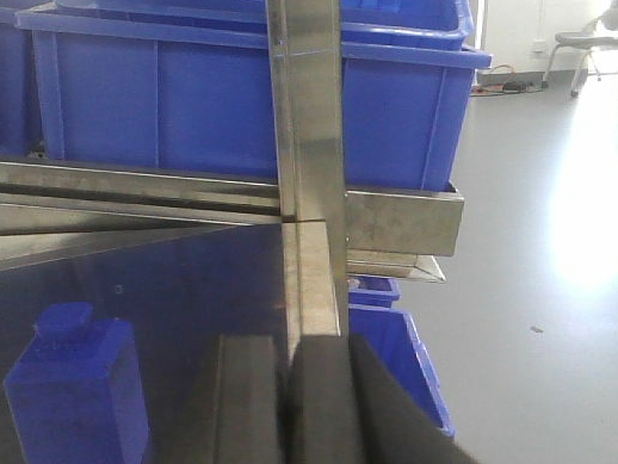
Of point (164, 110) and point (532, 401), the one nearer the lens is point (164, 110).
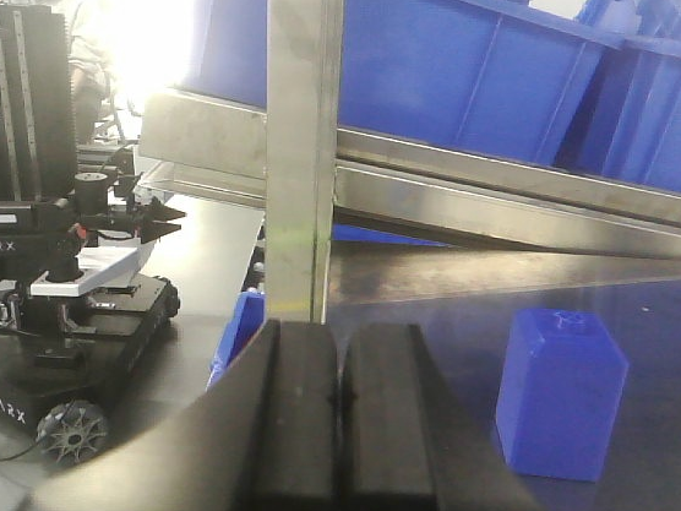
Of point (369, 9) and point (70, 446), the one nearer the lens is point (369, 9).
